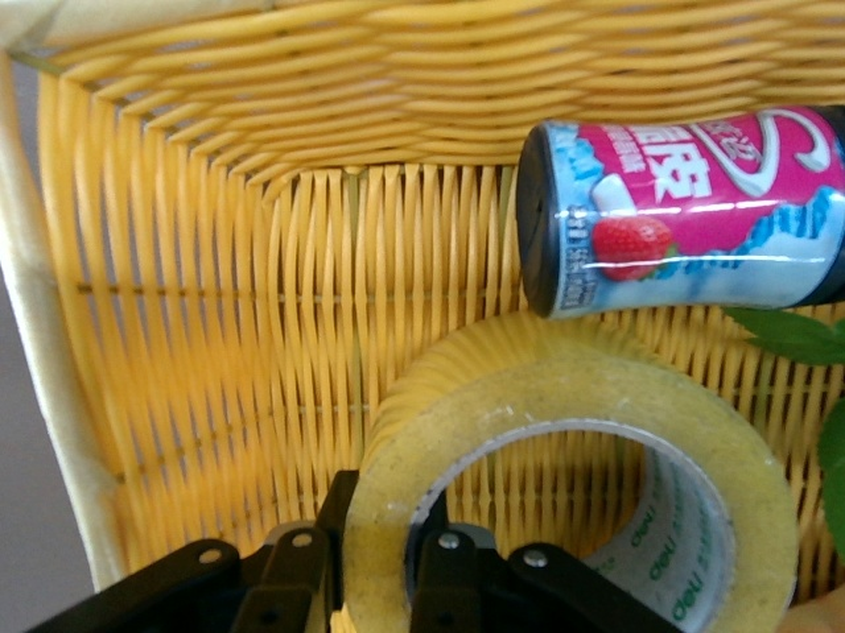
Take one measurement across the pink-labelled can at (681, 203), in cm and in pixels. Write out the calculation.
True size ≈ 4.0 cm
Edge pixels: (679, 126), (685, 304)
Size in pixels = √((685 - 679)² + (304 - 126)²) = 178 px
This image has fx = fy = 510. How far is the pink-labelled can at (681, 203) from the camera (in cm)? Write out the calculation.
Distance = focal length · true size / size in pixels = 510 · 4.0 / 178 = 11.5 cm
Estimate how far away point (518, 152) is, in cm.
14.2
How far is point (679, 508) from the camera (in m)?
0.144
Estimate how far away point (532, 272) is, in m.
0.121
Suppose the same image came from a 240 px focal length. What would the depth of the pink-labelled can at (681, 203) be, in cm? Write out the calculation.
Distance = focal length · true size / size in pixels = 240 · 4.0 / 178 = 5.4 cm
